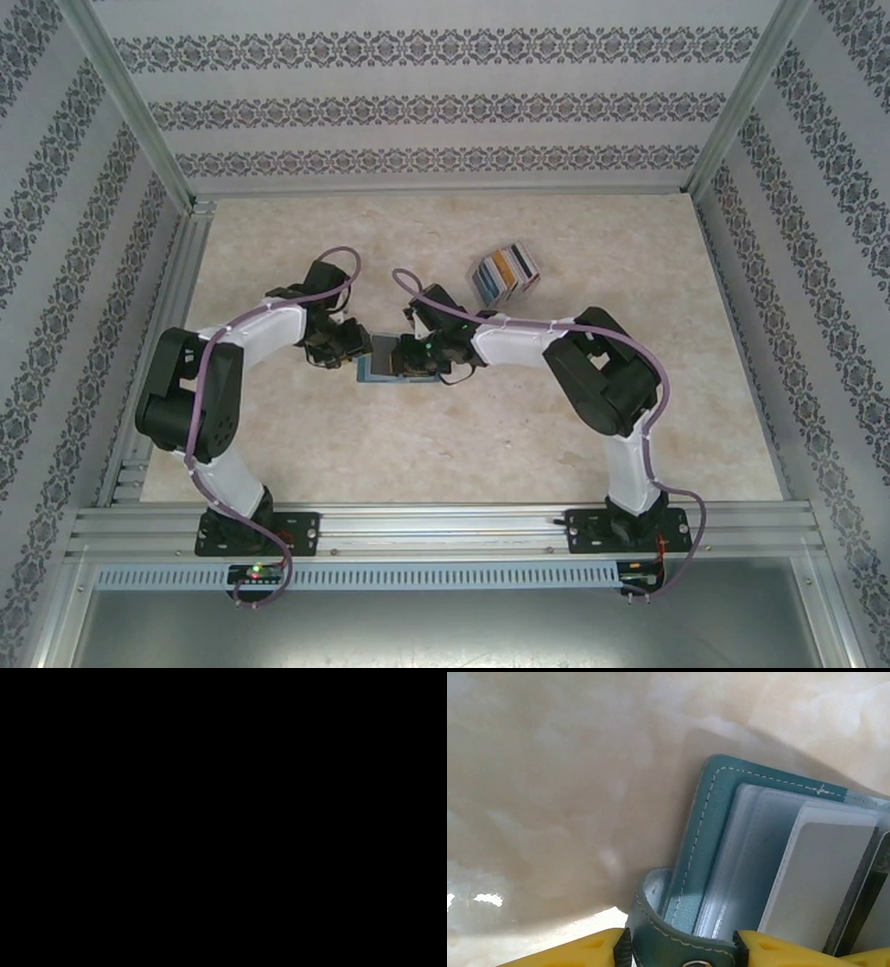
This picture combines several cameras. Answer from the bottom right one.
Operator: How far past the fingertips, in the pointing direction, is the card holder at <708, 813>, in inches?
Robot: That'd be 0.7 inches.
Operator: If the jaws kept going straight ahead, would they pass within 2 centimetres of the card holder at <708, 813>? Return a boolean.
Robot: false
